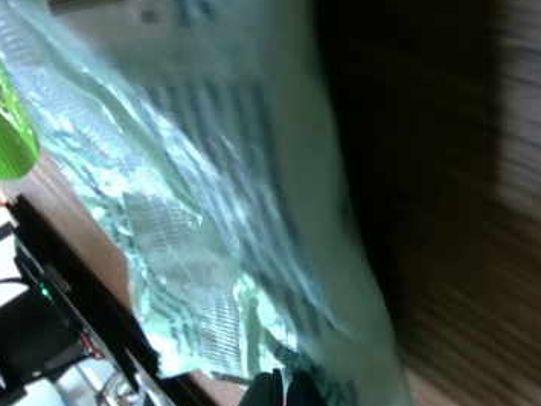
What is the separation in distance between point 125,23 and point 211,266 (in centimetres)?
5.4

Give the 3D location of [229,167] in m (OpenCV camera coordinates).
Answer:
(-0.006, -0.005, 0.071)

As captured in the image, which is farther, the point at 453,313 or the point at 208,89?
the point at 453,313

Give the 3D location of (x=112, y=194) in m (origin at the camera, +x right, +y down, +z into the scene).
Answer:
(-0.034, -0.002, 0.106)

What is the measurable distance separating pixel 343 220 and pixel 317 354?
0.026 meters

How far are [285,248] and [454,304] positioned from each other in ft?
0.105

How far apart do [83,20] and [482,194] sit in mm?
58

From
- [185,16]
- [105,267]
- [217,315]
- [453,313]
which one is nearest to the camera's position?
[185,16]

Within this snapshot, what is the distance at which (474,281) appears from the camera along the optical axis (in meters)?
0.078

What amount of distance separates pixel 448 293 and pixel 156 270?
6.4 centimetres

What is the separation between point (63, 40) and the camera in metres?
0.068

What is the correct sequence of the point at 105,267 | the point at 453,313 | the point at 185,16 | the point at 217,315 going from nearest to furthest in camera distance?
the point at 185,16 → the point at 453,313 → the point at 217,315 → the point at 105,267

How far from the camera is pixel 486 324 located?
8.1 centimetres

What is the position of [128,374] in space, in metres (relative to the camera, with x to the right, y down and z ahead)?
(-0.101, 0.123, 0.354)

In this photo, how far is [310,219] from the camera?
2.92 inches

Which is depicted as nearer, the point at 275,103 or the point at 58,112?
the point at 275,103

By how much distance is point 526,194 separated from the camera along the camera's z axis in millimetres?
62

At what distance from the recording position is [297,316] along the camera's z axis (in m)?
0.085

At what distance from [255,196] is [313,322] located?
0.086 feet

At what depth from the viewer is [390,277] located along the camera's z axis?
0.094 m

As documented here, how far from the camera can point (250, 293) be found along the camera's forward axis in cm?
10.0

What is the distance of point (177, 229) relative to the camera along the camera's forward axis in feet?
0.331

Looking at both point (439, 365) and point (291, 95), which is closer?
point (291, 95)
